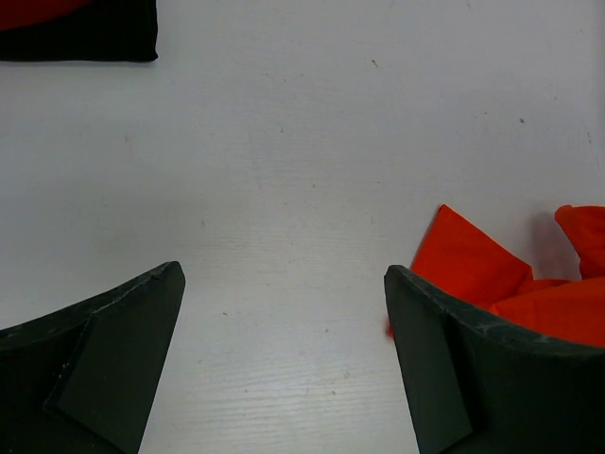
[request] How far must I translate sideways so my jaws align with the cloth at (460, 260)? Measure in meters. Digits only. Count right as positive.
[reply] 0.181
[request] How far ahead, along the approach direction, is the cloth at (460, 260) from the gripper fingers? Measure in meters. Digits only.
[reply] 0.145
